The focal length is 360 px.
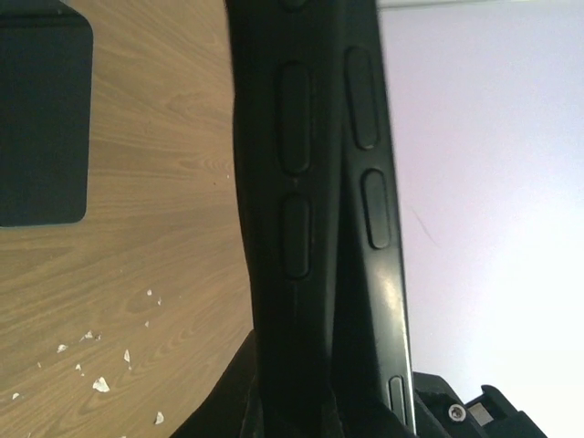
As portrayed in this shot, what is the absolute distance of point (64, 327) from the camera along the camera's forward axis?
26.1 centimetres

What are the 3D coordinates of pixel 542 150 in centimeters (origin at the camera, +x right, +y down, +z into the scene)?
(43.9, -12.7, 61.8)

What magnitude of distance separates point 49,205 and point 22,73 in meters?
0.081

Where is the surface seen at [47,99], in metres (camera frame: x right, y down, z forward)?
(-0.155, -0.079, 0.226)

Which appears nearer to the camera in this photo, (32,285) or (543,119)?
(32,285)

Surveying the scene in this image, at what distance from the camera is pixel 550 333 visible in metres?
0.644

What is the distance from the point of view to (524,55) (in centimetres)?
60.9

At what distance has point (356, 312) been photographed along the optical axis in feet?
0.205

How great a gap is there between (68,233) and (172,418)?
27.7 cm

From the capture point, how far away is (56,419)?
260 mm

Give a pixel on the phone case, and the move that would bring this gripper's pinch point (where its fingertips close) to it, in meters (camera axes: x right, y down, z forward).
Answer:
(292,182), offset (-0.001, -0.040, -0.046)

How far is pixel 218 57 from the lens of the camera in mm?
471

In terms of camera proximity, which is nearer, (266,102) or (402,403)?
(266,102)

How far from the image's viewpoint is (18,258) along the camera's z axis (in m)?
0.225

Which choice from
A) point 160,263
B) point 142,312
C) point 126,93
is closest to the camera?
point 126,93

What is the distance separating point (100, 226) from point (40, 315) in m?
0.079

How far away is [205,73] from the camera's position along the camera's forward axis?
44.1 centimetres

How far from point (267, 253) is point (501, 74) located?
72.9 centimetres
